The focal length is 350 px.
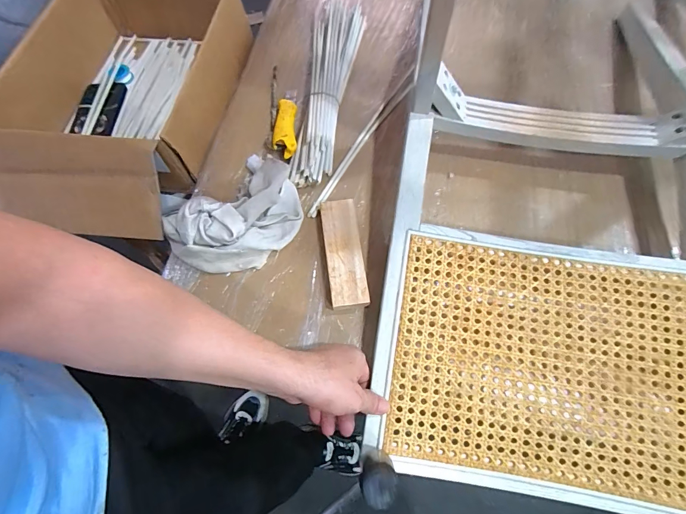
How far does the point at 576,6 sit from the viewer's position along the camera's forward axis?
30.40 inches

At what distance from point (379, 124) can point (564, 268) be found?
0.373 m

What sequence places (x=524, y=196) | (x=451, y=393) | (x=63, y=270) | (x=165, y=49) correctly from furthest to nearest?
(x=165, y=49) → (x=524, y=196) → (x=451, y=393) → (x=63, y=270)

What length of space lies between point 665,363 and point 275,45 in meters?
0.825

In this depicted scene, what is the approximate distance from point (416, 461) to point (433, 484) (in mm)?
799

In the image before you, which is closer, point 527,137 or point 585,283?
point 585,283

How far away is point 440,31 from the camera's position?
413 mm

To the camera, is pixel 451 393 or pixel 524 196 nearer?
pixel 451 393

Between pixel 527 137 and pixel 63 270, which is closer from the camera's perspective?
pixel 63 270

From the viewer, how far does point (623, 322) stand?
426mm

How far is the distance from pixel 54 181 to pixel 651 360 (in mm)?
859

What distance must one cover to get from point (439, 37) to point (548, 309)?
1.190ft

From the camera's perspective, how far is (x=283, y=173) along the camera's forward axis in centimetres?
50.1

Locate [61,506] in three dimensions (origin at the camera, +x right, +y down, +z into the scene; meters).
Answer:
(-0.263, 0.233, 0.324)

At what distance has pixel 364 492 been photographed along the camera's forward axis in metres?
0.323

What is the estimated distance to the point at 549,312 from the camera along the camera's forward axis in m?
0.441

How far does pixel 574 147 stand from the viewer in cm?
51.2

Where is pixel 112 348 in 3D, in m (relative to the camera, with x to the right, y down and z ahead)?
(-0.186, 0.074, 0.280)

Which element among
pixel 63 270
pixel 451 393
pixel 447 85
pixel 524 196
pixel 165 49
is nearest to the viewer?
pixel 63 270

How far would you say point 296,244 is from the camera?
0.533m

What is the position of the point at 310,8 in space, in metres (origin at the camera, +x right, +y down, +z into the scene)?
(-0.072, -0.550, 0.765)

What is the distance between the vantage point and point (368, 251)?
0.519 metres

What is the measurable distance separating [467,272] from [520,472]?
244mm
